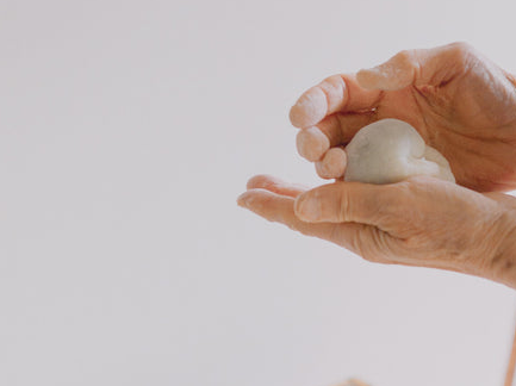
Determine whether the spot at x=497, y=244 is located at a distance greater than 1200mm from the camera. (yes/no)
no
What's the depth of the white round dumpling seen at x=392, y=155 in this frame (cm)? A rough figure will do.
72cm
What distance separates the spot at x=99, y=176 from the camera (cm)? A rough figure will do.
88cm
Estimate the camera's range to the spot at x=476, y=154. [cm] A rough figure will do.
80cm
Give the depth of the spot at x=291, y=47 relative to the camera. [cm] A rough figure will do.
92cm
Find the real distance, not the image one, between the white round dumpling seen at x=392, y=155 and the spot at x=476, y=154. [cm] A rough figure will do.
9cm
